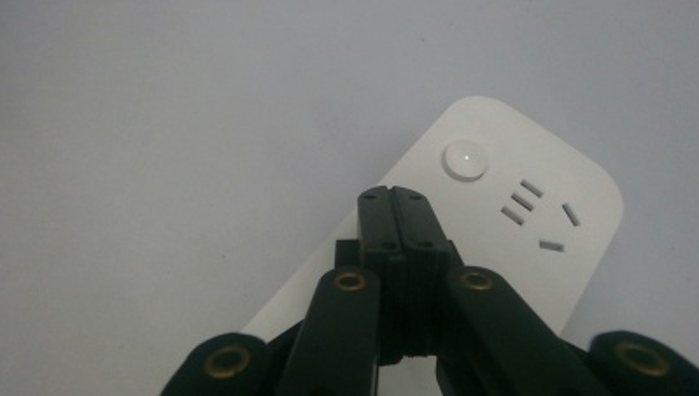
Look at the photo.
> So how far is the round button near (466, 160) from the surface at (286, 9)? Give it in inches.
It's about 5.2 inches.
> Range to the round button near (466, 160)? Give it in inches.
4.9 inches from the camera.
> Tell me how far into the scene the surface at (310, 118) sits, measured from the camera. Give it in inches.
I'd say 6.6 inches.
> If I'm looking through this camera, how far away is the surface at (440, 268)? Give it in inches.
Maybe 2.9 inches.
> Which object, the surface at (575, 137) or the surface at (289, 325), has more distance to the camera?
The surface at (575, 137) is deeper.
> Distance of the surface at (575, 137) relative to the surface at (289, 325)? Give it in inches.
About 6.1 inches apart.
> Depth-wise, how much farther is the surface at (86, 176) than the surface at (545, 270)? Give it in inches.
Just about 1.4 inches.
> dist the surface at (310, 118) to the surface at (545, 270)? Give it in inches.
Roughly 4.3 inches in a straight line.
